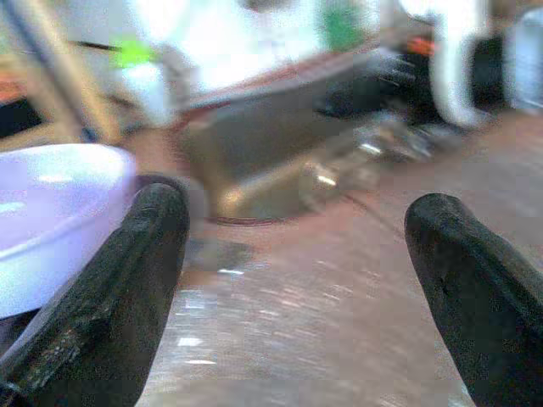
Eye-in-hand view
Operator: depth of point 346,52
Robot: Approximately 565 mm.
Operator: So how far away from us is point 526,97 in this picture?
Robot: I'd estimate 206 mm.
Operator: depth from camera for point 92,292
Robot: I'd say 61 mm.
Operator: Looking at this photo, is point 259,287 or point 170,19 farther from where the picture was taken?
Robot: Point 170,19, it's more distant.
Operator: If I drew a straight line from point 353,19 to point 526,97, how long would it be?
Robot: About 424 mm apart.
